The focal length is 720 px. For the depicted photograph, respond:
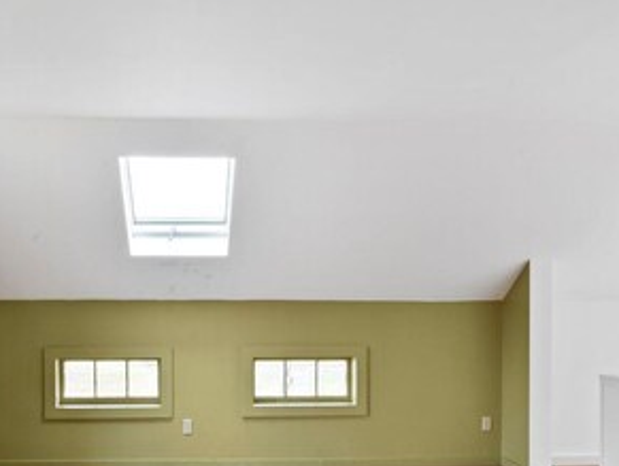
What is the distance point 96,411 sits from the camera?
516cm

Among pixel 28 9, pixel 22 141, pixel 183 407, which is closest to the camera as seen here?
pixel 28 9

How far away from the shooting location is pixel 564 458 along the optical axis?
568 centimetres

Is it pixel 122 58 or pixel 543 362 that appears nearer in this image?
pixel 122 58

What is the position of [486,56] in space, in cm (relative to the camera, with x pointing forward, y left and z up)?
(313, -70, 70)

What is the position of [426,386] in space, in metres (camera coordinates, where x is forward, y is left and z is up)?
(5.64, -0.89, -1.20)

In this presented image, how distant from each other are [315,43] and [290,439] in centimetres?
339

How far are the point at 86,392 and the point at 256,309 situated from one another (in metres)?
1.47

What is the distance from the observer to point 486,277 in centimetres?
555

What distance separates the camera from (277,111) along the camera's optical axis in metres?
3.85

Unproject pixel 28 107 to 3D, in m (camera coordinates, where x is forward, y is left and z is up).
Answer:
(3.63, 1.45, 0.64)

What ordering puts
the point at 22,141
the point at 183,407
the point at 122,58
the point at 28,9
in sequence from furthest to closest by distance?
1. the point at 183,407
2. the point at 22,141
3. the point at 122,58
4. the point at 28,9

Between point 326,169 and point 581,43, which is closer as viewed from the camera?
point 581,43

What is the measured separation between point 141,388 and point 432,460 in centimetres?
232

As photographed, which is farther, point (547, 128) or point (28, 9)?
point (547, 128)

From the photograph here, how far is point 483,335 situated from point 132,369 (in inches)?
108

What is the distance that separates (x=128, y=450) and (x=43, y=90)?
2943 millimetres

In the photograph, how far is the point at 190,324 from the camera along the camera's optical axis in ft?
17.6

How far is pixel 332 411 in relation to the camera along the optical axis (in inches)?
215

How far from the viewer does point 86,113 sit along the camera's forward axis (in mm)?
3786

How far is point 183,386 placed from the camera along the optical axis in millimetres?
5290

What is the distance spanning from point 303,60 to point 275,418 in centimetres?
312

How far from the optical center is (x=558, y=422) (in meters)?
5.69
